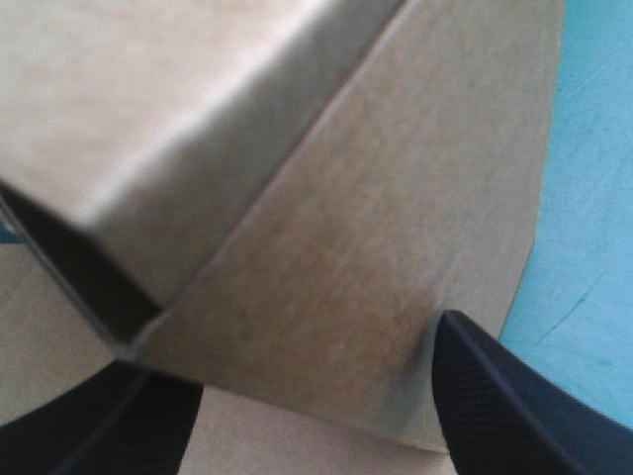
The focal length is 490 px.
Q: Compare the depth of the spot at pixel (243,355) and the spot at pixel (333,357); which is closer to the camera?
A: spot at pixel (243,355)
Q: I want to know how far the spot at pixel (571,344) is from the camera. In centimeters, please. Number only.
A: 20.1
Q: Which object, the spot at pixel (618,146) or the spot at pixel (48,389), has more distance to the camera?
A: spot at pixel (48,389)
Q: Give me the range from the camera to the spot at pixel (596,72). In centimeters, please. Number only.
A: 23.9
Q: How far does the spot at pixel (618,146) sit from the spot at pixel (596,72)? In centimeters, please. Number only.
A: 4.1
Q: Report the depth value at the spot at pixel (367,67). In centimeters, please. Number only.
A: 6.2
